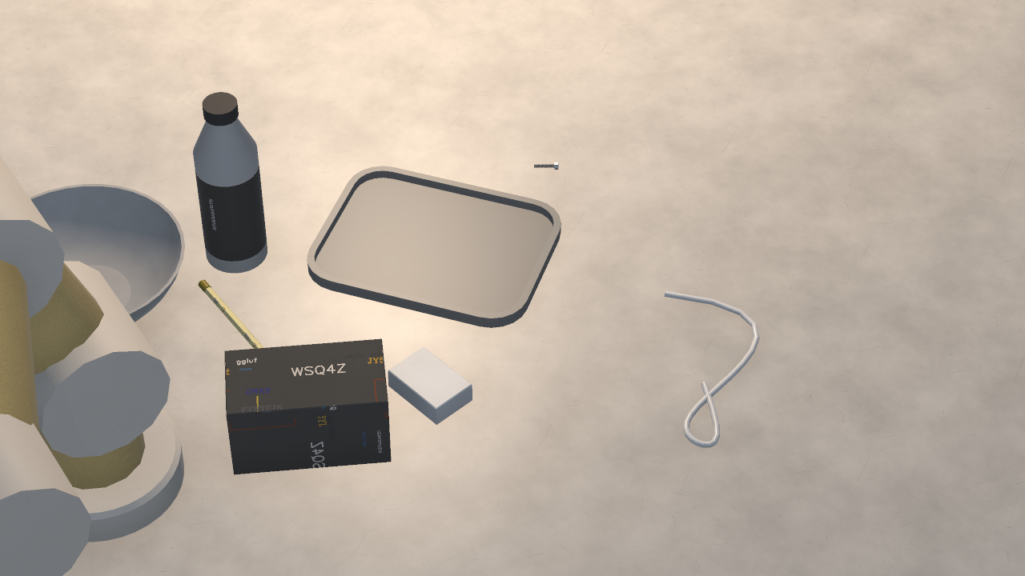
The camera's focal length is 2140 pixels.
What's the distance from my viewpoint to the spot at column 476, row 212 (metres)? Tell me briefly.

The spot at column 476, row 212 sits about 1.99m away.

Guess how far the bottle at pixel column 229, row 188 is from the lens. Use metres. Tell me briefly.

Around 1.86m.

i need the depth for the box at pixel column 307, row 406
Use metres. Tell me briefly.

Approximately 1.72m.

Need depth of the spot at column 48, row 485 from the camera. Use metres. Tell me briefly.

Somewhere near 1.37m.

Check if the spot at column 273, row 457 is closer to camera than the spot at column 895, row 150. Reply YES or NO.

YES.

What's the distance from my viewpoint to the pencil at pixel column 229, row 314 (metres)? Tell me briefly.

Close to 1.89m.

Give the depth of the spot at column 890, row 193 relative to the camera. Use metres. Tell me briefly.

I'd estimate 2.02m.

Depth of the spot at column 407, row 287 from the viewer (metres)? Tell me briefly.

Somewhere near 1.92m.

